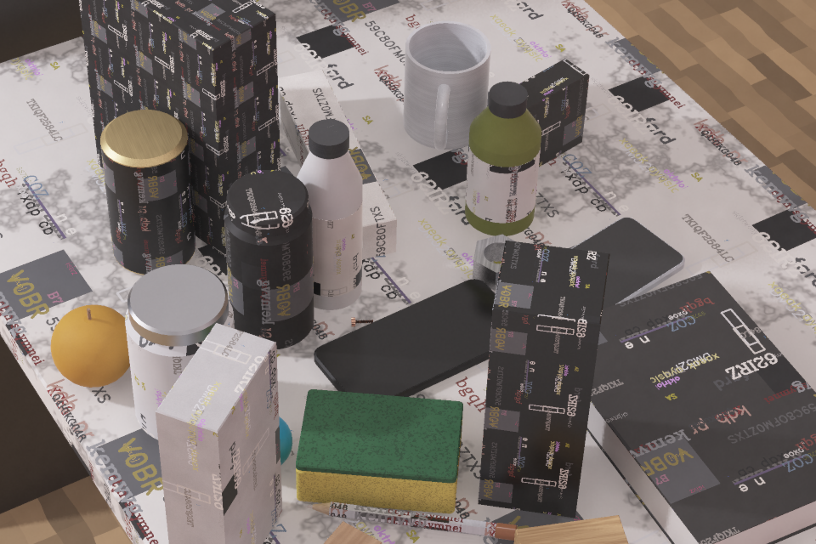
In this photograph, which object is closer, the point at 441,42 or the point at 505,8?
the point at 441,42

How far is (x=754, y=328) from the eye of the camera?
1.47 metres

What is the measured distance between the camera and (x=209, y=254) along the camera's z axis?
1562mm

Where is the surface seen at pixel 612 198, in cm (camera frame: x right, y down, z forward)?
(17.0, -6.1, 162.0)

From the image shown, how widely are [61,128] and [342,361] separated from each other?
36.9 centimetres

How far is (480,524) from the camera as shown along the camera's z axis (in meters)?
1.36

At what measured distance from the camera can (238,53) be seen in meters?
1.44

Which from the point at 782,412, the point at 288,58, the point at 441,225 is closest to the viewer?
the point at 782,412

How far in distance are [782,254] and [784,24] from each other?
134.5 cm

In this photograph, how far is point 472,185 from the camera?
1.56 meters

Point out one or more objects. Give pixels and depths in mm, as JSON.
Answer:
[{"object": "mug", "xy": [444, 93], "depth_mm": 1599}, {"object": "box", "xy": [223, 443], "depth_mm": 1215}]

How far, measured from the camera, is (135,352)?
1.36 meters

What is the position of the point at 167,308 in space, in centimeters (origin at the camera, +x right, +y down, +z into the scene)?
(-16.6, 2.5, 135.0)

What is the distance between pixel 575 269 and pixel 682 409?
0.626 feet

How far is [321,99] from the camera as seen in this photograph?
164.6 cm

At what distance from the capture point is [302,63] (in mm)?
1739

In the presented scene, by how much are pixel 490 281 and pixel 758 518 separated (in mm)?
309

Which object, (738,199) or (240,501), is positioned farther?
(738,199)
